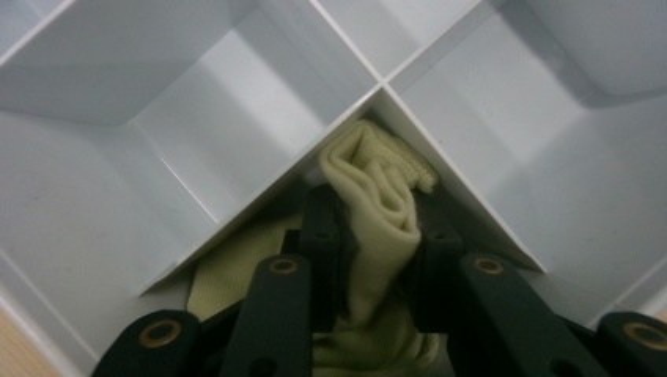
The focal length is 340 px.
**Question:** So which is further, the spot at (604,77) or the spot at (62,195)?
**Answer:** spot at (604,77)

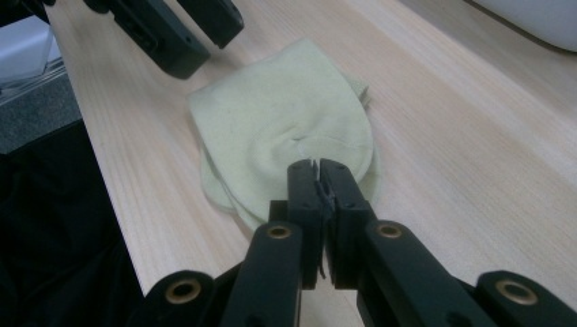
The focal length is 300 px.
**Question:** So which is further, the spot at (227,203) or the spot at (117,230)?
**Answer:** spot at (117,230)

